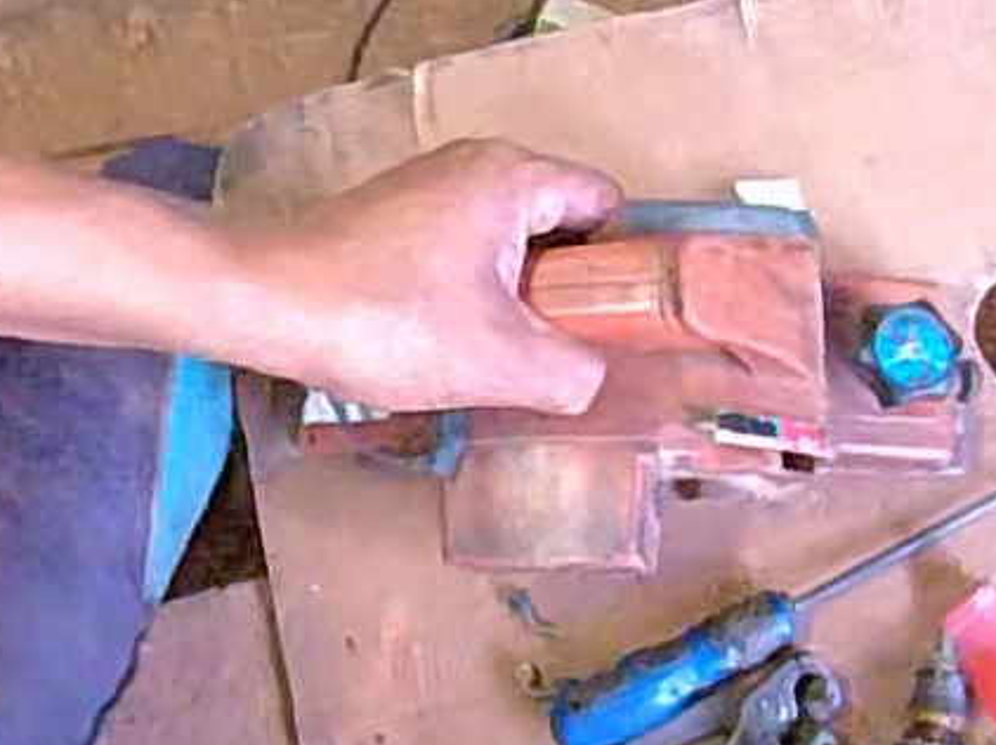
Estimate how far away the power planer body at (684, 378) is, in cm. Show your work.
Edge pixels: (300, 437), (970, 369)
Real size: about 24.0 cm
Apparent size = sqrt((970 - 300)^2 + (437 - 369)^2) = 673 px
Focal length: about 1380 px
Depth = focal length * real size / apparent size = 1380 * 24.0 / 673 = 49.2 cm
